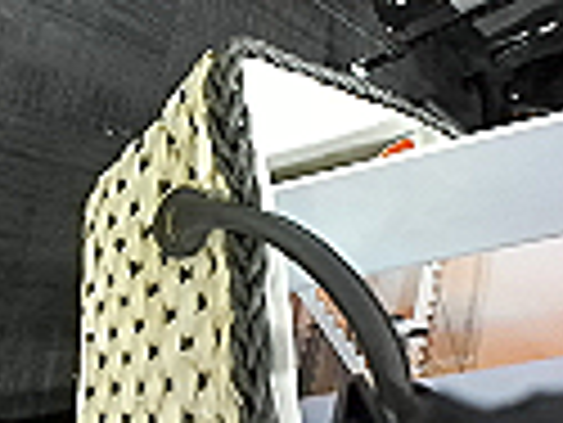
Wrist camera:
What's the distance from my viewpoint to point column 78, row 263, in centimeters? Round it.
67 centimetres
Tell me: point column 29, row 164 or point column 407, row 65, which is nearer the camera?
point column 29, row 164
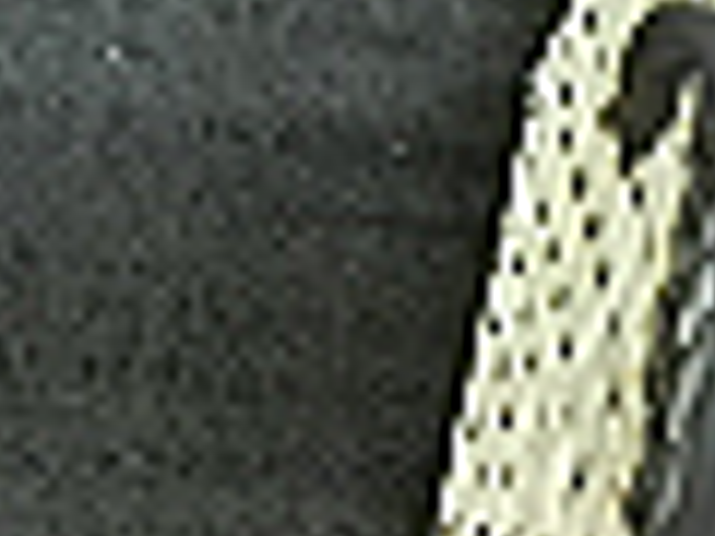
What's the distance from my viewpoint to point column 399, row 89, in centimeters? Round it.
34 centimetres
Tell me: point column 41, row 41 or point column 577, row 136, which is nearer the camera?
point column 577, row 136
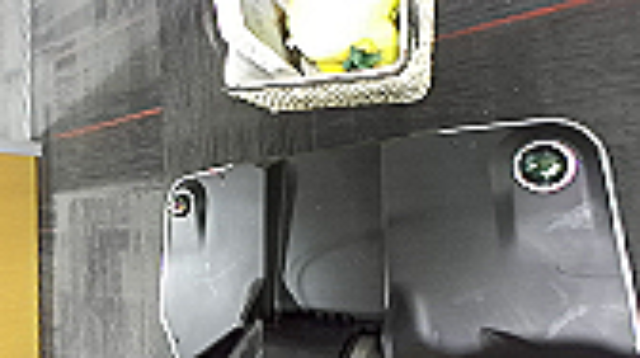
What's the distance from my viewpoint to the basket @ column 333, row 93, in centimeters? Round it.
64 centimetres
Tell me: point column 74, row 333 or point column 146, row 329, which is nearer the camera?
point column 146, row 329
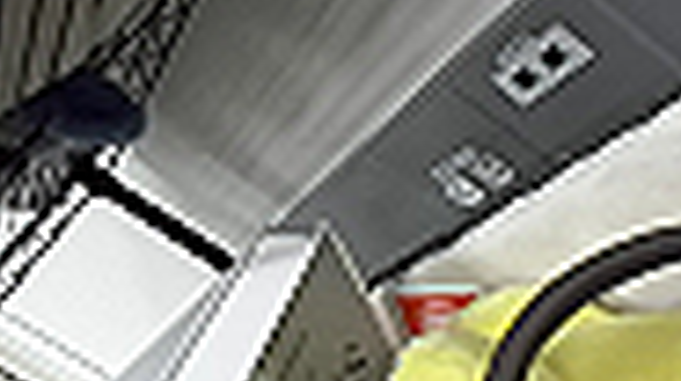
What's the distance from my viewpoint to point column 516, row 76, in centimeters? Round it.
44 centimetres
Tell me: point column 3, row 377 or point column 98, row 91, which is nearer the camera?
point column 98, row 91
